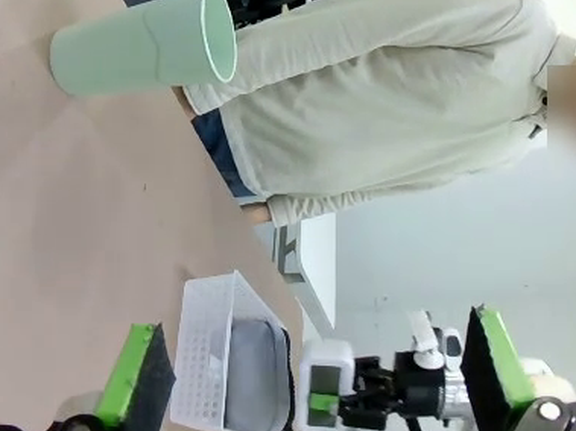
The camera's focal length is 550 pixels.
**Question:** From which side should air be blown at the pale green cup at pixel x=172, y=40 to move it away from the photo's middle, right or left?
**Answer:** Right.

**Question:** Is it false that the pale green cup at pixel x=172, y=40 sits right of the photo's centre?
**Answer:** Yes.

